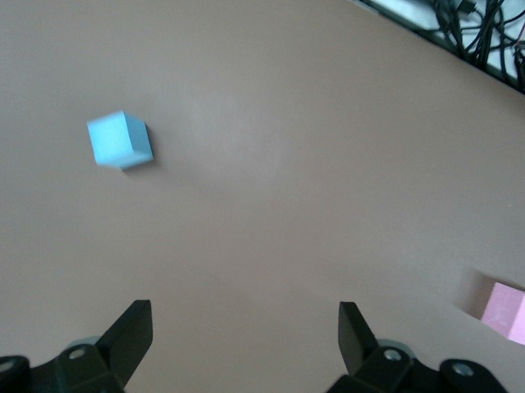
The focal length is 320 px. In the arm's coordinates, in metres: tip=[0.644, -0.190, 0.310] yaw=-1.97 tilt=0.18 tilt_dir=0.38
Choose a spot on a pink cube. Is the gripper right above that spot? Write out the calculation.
Pink cube: at (504, 314)
Spot straight below the gripper: (285, 249)
Offset right in the image ≈ 0.280 m
Offset up in the image ≈ -0.079 m
Image right, in the arm's axes = (cos(yaw), sin(yaw)) = (cos(-1.97), sin(-1.97)) = (-0.389, -0.921)
Image up, in the arm's axes = (-sin(yaw), cos(yaw)) = (0.921, -0.389)
Move = offset right × image right + offset up × image up = 0.280 × (-0.389, -0.921) + (-0.079) × (0.921, -0.389) = (-0.182, -0.227) m
Target = tip + move = (0.644, -0.190) + (-0.182, -0.227) = (0.462, -0.417) m
Distance to move = √((-0.182)² + (-0.227)²) = 0.291 m
Lined up (within 0.02 m)? 0.291 ≥ 0.02, so no
